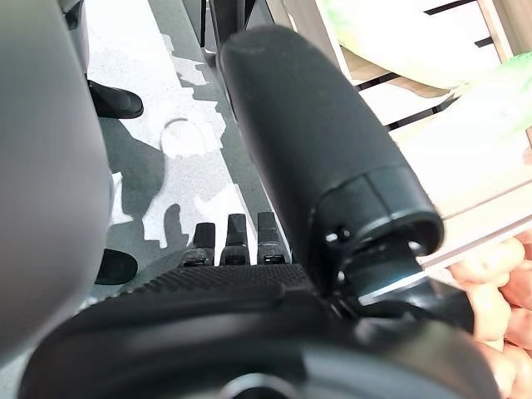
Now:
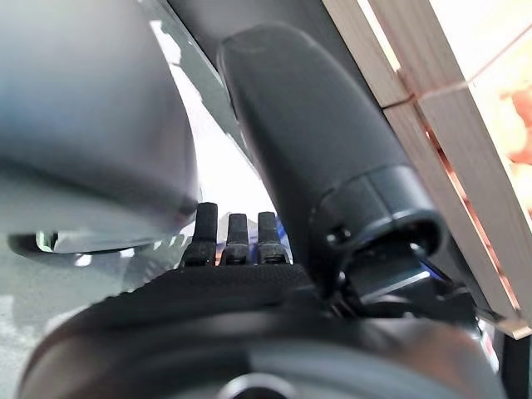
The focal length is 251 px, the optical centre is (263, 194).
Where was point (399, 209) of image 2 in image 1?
on the gripper
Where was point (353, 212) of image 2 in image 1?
on the gripper
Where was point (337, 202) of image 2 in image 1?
on the gripper
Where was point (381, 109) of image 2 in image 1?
hidden
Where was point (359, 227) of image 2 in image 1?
on the gripper
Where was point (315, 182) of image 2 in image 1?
on the gripper
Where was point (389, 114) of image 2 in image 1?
hidden
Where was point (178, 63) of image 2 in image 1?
[218, 139]
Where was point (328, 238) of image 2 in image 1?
on the gripper
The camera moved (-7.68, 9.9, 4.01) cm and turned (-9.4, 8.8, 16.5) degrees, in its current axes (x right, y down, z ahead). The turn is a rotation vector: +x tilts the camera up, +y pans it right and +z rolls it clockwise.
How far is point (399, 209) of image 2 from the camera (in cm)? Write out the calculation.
Match in image 1: it moves with the camera, so can't triangulate
Depth by eye ≈ 5.2 cm
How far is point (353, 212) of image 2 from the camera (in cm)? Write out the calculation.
Match in image 1: it moves with the camera, so can't triangulate
Depth by eye ≈ 5.3 cm
